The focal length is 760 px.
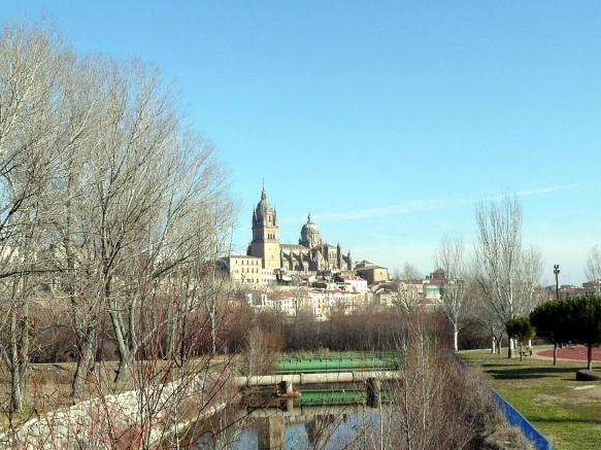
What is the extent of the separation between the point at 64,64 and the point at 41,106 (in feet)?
13.0

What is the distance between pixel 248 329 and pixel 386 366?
529 centimetres

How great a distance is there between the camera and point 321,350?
41.5 metres

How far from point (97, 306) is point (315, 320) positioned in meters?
37.0

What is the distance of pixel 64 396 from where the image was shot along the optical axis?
366 inches

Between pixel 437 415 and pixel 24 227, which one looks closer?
pixel 437 415

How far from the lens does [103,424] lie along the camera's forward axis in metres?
4.82

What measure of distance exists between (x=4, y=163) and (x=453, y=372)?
467 inches

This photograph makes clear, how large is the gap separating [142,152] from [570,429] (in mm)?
13602

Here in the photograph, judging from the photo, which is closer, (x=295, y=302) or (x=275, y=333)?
(x=275, y=333)

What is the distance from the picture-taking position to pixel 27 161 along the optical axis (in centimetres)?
1608

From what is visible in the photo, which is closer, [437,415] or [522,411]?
[437,415]

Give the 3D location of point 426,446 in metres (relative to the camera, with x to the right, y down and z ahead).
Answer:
(1.70, 3.02, 10.57)

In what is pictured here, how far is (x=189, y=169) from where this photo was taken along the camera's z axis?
83.4 ft

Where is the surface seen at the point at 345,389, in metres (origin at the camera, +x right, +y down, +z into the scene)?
(1.89, 7.00, 32.65)

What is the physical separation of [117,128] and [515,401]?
44.6 ft

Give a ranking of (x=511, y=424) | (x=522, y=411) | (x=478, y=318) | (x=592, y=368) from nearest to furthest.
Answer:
(x=511, y=424) < (x=522, y=411) < (x=592, y=368) < (x=478, y=318)

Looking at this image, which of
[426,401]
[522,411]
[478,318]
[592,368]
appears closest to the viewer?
[426,401]

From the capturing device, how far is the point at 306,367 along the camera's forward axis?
35206 millimetres

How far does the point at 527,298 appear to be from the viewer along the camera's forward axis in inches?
1919

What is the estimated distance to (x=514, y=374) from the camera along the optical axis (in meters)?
29.4

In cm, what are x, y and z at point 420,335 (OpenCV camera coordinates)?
(208, 193, 1359)

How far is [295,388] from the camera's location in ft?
107
